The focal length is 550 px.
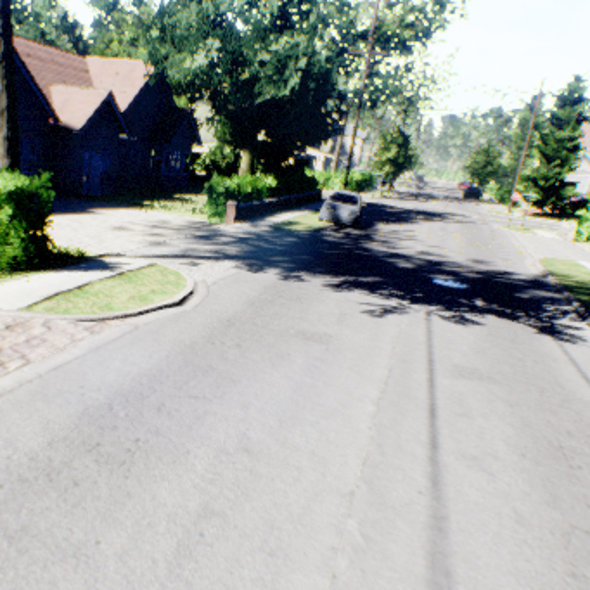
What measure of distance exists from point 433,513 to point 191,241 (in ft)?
47.5

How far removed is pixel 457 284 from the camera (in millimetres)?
18204

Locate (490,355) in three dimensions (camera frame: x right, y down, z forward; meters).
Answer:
(3.68, 1.18, 11.54)

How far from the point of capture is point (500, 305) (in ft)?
53.1

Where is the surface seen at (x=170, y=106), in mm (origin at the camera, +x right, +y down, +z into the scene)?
(-8679, -12930, 37184)

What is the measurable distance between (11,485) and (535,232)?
38841mm

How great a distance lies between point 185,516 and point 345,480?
1920 millimetres

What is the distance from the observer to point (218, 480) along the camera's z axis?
5677 millimetres

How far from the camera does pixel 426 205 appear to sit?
179 feet

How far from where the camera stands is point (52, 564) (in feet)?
13.5

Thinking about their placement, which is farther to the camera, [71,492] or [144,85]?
[144,85]

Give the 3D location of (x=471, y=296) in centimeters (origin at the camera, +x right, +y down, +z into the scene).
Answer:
(482, 6, 1672)

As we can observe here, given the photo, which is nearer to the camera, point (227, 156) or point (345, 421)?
point (345, 421)

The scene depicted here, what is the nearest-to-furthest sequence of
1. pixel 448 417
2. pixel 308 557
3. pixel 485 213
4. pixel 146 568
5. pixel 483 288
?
pixel 146 568
pixel 308 557
pixel 448 417
pixel 483 288
pixel 485 213

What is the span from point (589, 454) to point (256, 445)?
4.46 metres

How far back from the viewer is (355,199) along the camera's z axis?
29687mm

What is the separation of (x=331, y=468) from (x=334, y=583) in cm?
177

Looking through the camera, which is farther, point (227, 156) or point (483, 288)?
point (227, 156)

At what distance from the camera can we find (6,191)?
10944 mm

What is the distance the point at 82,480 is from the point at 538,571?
4.28 m

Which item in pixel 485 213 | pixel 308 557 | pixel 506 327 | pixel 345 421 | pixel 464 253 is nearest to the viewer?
pixel 308 557

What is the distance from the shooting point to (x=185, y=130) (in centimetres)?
3787

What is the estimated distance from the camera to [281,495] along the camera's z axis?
5650 millimetres
